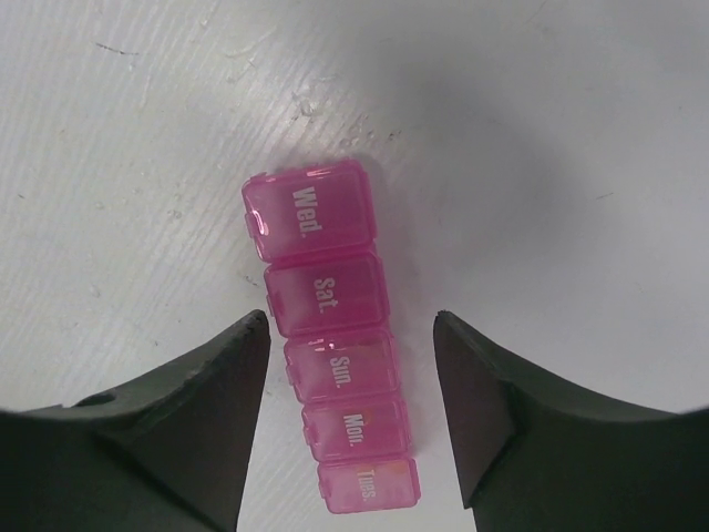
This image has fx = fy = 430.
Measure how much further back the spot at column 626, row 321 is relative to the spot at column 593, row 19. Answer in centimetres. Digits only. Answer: 3.5
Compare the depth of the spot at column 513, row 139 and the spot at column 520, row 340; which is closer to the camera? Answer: spot at column 513, row 139
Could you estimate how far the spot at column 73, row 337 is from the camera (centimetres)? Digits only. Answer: 17.8
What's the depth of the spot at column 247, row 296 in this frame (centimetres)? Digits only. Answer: 17.0
